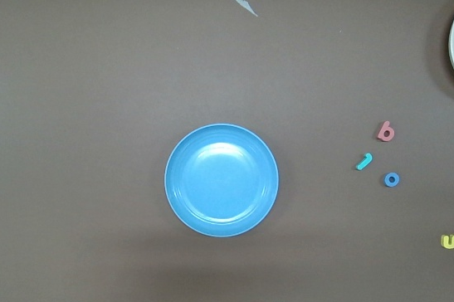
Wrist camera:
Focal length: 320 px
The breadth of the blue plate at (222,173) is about 7.7 inches.
